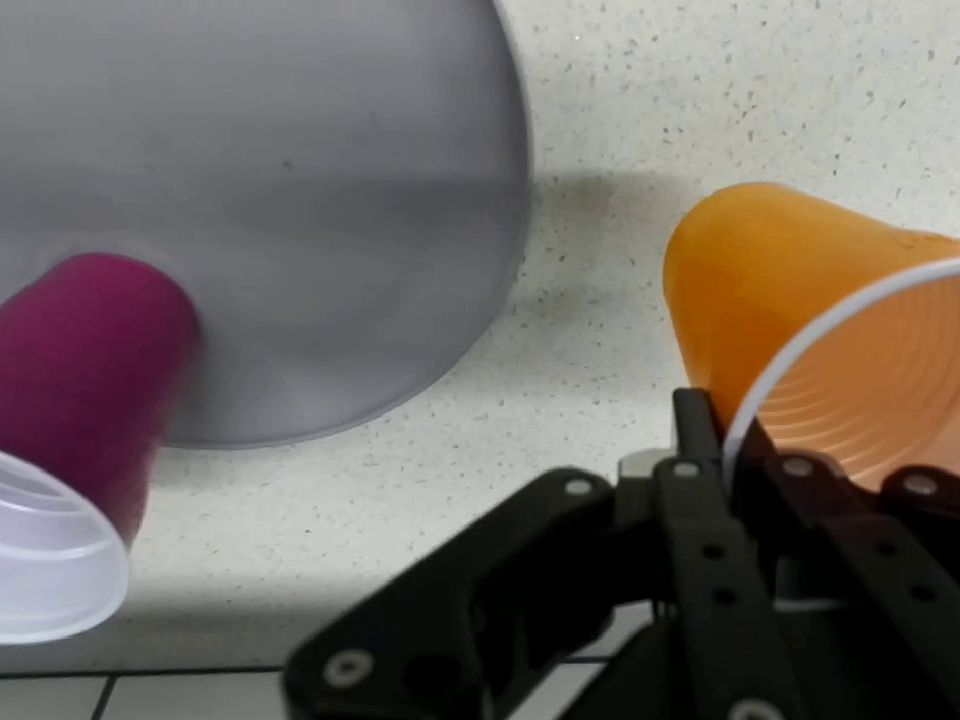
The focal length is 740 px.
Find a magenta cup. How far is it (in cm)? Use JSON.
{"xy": [41, 395], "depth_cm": 21.2}
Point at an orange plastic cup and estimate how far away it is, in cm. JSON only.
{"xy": [910, 347], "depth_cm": 20.2}
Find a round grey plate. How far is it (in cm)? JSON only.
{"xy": [263, 144], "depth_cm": 26.7}
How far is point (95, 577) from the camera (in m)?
0.240
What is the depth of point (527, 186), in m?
0.274
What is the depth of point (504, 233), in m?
0.289
